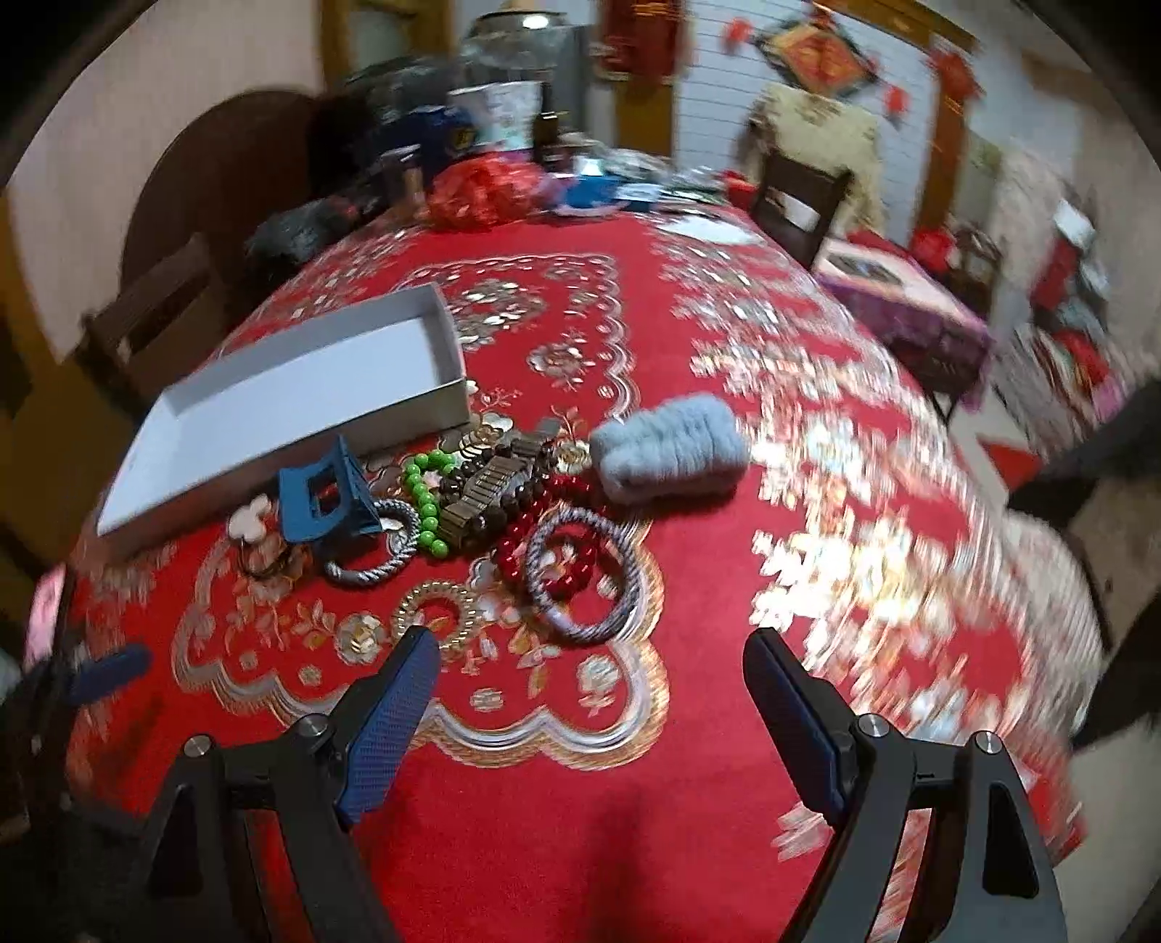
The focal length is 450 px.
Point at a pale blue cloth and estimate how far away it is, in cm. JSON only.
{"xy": [683, 447], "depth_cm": 22.6}
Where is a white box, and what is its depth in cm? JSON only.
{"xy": [372, 371], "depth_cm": 34.1}
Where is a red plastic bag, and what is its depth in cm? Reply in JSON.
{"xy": [485, 191], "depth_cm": 62.0}
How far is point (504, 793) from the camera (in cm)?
15.1
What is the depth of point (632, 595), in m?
0.198
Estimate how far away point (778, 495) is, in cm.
24.7
